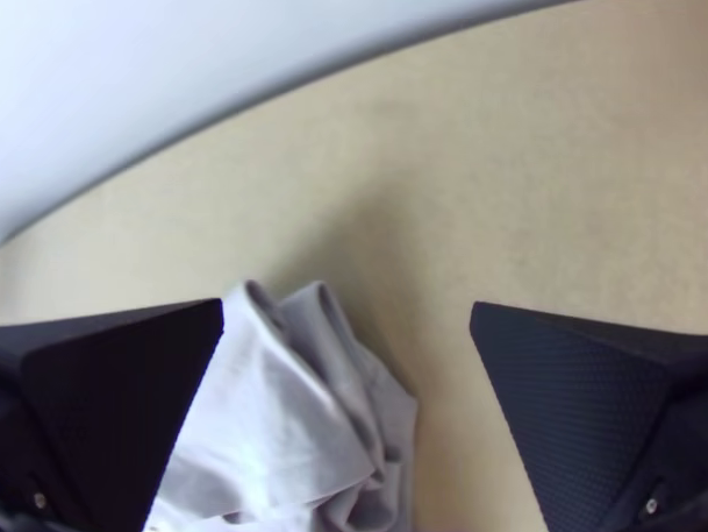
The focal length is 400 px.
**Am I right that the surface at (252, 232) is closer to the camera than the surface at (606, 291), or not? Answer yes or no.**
No

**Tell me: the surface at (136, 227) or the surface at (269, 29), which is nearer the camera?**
The surface at (269, 29)

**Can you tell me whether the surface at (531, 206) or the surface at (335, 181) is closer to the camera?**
The surface at (531, 206)

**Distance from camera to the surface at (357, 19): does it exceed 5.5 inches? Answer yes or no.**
Yes

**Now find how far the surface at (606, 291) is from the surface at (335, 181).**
About 7 inches

